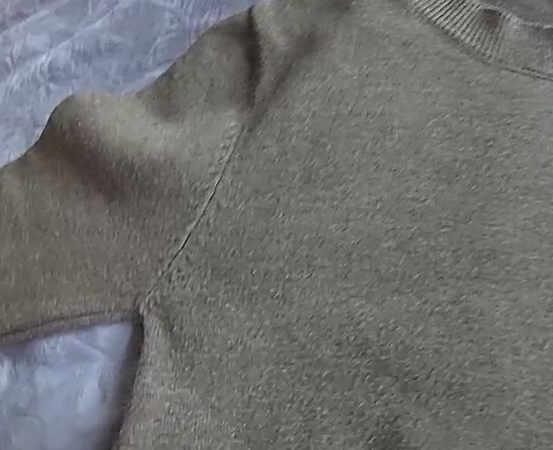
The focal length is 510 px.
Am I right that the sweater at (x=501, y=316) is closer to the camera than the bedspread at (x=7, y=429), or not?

Yes

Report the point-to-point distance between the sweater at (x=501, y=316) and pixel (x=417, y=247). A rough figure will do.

4 cm

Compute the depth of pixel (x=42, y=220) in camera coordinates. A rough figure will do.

29 cm

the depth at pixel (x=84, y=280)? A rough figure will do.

26 cm

